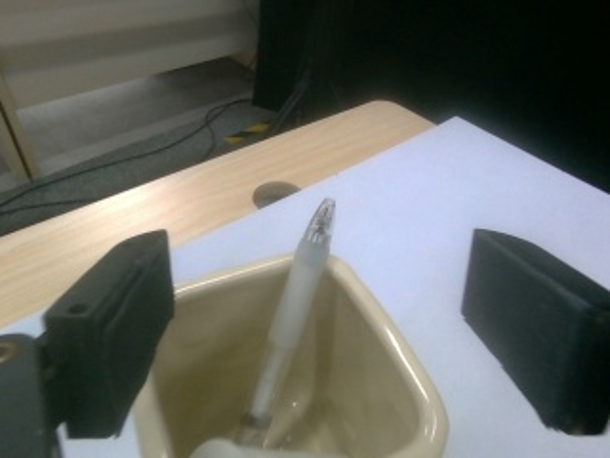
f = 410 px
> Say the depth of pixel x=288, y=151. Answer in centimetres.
~42.4 cm
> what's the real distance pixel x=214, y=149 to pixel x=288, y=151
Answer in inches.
~46.3 in
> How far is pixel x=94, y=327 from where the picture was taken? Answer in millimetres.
~59 mm
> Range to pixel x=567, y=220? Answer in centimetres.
~36.9 cm
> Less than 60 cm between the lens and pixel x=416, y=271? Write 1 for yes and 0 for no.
1
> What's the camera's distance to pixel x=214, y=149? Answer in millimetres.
~1532 mm
